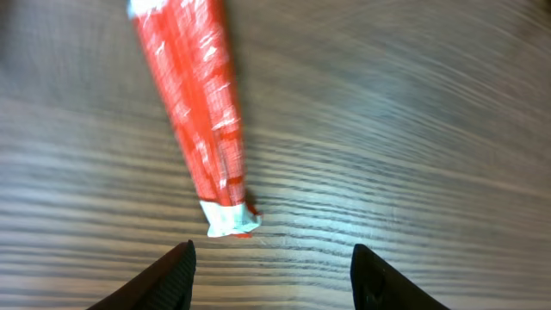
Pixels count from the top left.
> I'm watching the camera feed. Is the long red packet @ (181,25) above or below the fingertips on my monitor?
above
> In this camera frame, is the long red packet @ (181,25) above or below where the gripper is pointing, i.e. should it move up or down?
up
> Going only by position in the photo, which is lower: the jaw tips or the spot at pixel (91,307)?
the spot at pixel (91,307)
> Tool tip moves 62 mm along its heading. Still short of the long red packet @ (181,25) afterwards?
no
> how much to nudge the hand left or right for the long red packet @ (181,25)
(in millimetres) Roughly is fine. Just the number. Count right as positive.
-35
